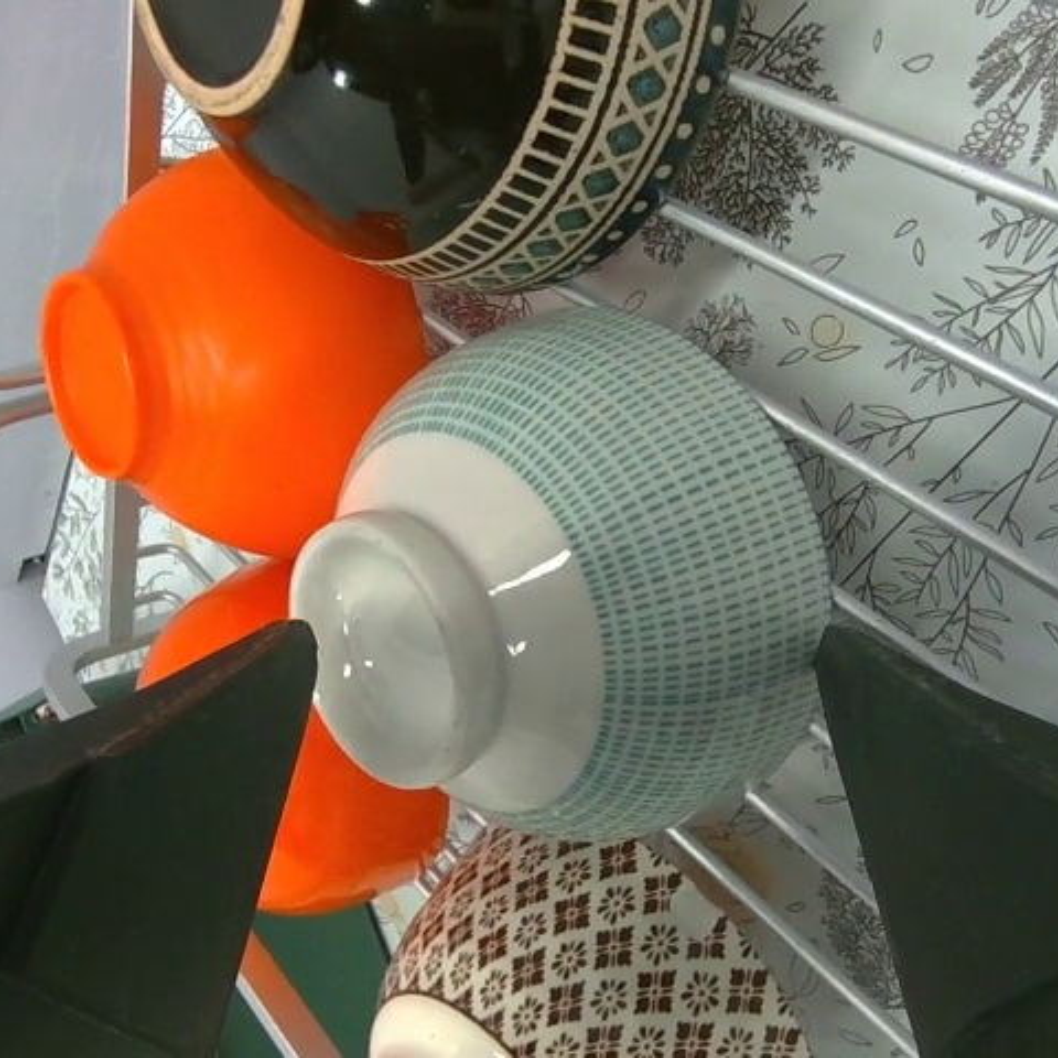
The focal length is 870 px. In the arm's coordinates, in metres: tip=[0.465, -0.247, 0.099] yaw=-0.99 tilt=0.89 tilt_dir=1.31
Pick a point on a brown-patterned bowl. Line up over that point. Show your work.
Brown-patterned bowl: at (554, 948)
Spot straight below the gripper: (565, 641)
Error right in the image ~ -0.008 m
Error up in the image ~ -0.072 m
Image right, in the arm's axes = (cos(yaw), sin(yaw)) = (cos(-0.99), sin(-0.99)) = (0.549, -0.836)
Image up, in the arm's axes = (-sin(yaw), cos(yaw)) = (0.836, 0.549)
Move = error right * image right + error up * image up = -0.008 * (0.549, -0.836) + (-0.072) * (0.836, 0.549) = (-0.065, -0.033) m
Target = tip + move = (0.465, -0.247) + (-0.065, -0.033) = (0.400, -0.280) m
Length of the move = sqrt((-0.065)**2 + (-0.033)**2) = 0.073 m
Lined up before moving (within 0.02 m)? 0.073 >= 0.02, so no
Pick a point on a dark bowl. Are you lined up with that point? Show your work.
Dark bowl: at (474, 144)
Spot straight below the gripper: (565, 641)
Error right in the image ~ -0.011 m
Error up in the image ~ 0.080 m
Image right, in the arm's axes = (cos(yaw), sin(yaw)) = (cos(-0.99), sin(-0.99)) = (0.549, -0.836)
Image up, in the arm's axes = (-sin(yaw), cos(yaw)) = (0.836, 0.549)
Move = error right * image right + error up * image up = -0.011 * (0.549, -0.836) + 0.080 * (0.836, 0.549) = (0.061, 0.053) m
Target = tip + move = (0.465, -0.247) + (0.061, 0.053) = (0.526, -0.194) m
Length of the move = sqrt(0.061**2 + 0.053**2) = 0.081 m
Lined up (within 0.02 m)? 0.081 >= 0.02, so no
